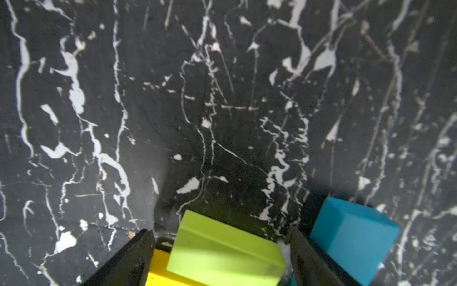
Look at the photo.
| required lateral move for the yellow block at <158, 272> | left |
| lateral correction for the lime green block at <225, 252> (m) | right: 0.001 |
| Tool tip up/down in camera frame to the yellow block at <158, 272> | down |
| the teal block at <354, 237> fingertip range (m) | 0.065 |
